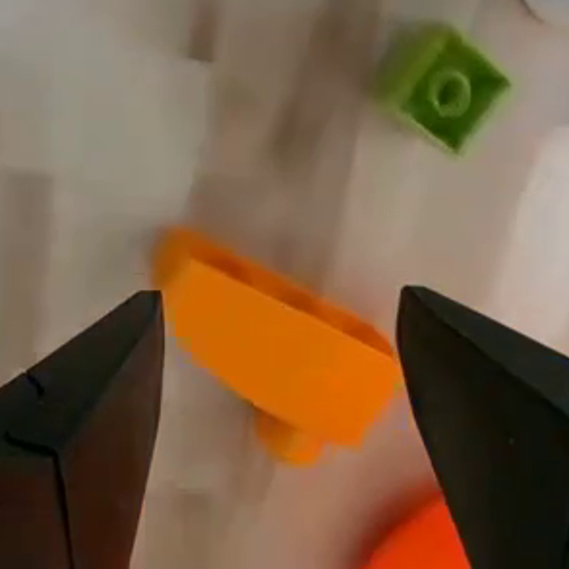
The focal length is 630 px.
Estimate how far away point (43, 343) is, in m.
0.225
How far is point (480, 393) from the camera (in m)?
0.078
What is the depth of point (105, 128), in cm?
20.5
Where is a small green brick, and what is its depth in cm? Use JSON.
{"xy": [442, 86], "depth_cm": 20.5}
